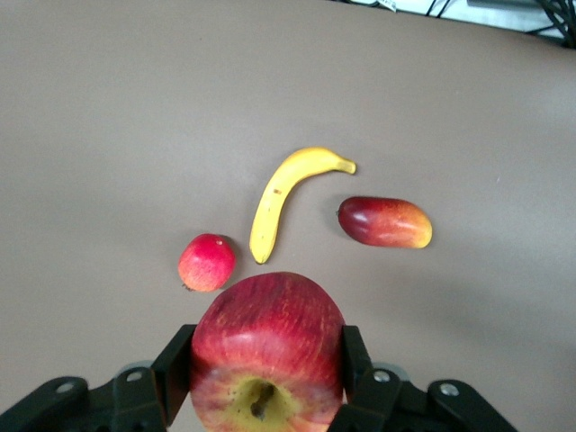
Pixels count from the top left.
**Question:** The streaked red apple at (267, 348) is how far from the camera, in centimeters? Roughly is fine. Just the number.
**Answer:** 13

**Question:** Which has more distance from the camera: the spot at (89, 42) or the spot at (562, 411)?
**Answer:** spot at (89, 42)

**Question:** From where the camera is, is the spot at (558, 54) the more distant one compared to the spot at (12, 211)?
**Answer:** No.

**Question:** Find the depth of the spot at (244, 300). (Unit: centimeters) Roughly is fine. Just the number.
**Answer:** 15

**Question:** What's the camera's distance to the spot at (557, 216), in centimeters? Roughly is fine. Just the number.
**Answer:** 45

